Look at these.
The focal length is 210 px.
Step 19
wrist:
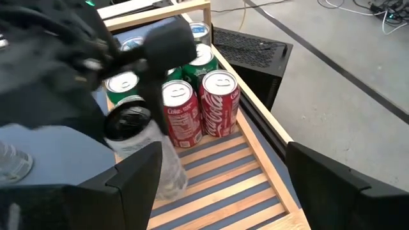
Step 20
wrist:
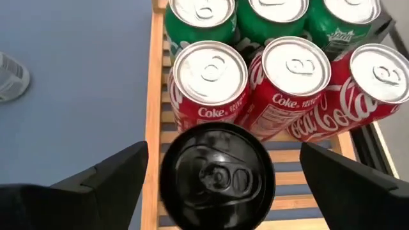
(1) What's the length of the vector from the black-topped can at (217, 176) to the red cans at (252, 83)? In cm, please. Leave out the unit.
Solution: 9.3
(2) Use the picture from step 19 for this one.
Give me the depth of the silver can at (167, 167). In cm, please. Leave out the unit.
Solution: 25.0
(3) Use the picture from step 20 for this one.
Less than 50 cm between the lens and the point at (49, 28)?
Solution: yes
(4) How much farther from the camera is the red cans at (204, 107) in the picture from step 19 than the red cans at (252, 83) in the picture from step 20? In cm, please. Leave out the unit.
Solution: 17.0
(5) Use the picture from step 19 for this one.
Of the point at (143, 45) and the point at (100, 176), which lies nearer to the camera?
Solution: point at (100, 176)
